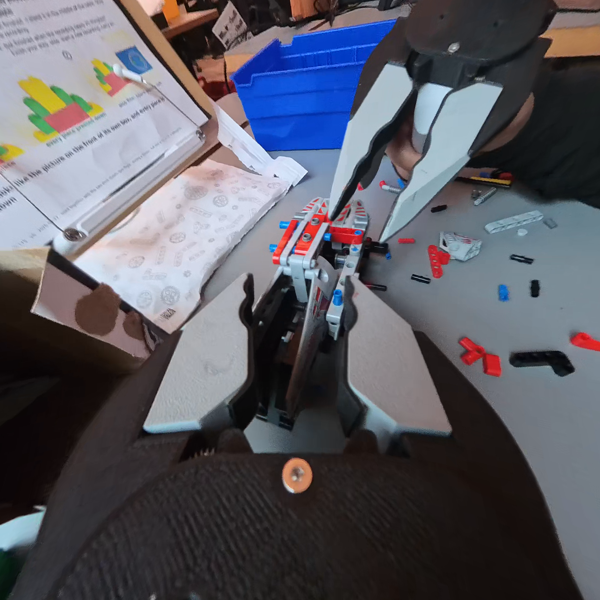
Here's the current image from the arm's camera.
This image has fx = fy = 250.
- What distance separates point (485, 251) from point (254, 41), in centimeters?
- ~77 cm.
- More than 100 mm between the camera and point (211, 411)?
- No.
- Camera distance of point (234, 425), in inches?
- ~3 in.
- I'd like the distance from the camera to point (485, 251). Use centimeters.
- ~24 cm.
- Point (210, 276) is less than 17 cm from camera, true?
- No.
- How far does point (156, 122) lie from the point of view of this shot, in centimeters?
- ~28 cm.
